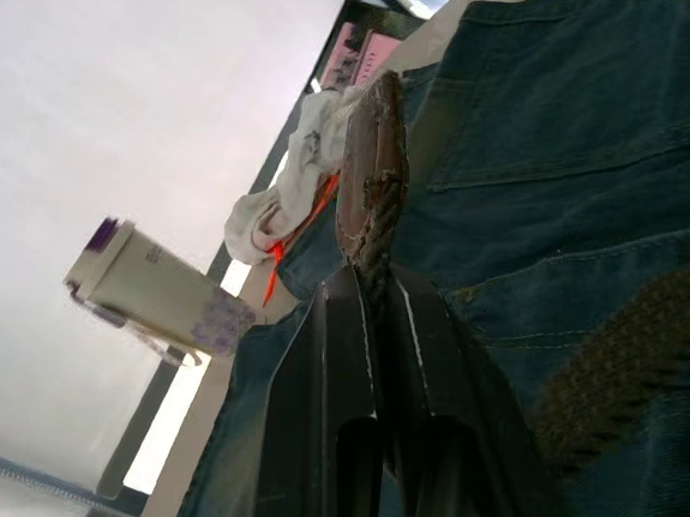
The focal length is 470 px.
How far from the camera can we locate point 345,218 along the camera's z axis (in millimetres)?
103

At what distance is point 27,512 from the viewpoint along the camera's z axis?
0.542m

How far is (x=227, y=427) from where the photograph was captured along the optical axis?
411mm

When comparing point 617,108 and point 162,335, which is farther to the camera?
point 162,335

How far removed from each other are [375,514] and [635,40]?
29.2 cm

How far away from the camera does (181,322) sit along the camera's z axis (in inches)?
17.42

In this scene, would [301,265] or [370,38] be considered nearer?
[301,265]

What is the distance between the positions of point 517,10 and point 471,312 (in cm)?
26.7

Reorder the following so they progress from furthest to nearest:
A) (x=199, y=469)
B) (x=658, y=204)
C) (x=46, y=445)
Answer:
(x=46, y=445)
(x=199, y=469)
(x=658, y=204)

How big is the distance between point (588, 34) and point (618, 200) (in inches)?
6.09

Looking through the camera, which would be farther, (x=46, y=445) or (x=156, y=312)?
(x=46, y=445)

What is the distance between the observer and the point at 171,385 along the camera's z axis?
0.672 metres

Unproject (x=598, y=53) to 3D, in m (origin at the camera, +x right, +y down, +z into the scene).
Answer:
(0.152, -0.123, 0.282)

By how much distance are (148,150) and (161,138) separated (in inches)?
1.42

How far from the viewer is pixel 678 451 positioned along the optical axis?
5.21 inches

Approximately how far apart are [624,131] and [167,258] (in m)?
0.383

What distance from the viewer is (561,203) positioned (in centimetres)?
23.8

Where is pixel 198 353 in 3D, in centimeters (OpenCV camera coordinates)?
(-14.5, 9.4, 46.3)

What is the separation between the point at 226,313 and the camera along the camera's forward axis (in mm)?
464

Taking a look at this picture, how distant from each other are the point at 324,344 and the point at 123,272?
40.3 centimetres

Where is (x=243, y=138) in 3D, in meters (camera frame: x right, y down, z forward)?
(-0.194, -0.228, 0.887)

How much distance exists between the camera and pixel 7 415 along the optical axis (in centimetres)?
57.5

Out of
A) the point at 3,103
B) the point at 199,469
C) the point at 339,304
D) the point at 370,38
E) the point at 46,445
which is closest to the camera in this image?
the point at 339,304
